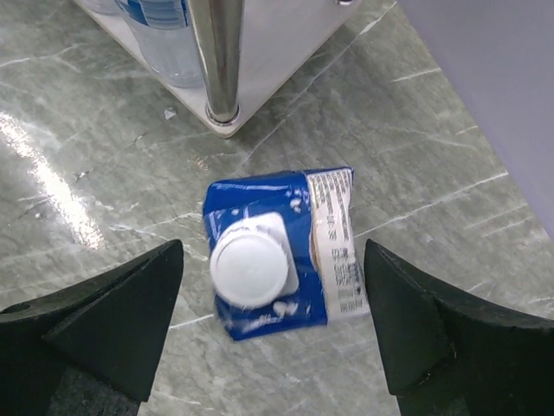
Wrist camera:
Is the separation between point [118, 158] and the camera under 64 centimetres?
yes
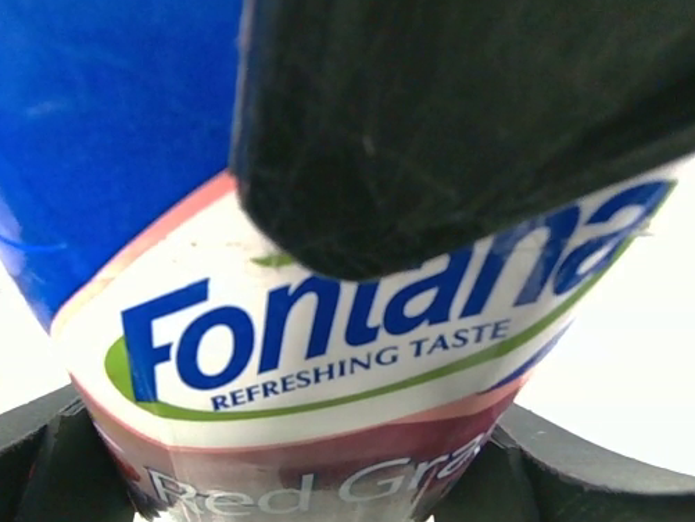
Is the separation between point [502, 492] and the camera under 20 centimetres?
yes
